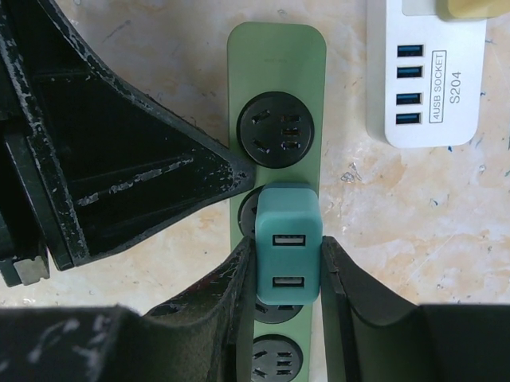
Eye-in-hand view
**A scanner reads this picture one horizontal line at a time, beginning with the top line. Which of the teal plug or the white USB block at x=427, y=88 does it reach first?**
The white USB block

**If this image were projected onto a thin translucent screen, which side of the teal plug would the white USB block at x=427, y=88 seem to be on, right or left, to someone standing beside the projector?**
Right

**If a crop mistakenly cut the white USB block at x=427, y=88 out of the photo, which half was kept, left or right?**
Left

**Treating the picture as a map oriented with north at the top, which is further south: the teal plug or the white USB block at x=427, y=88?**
The teal plug

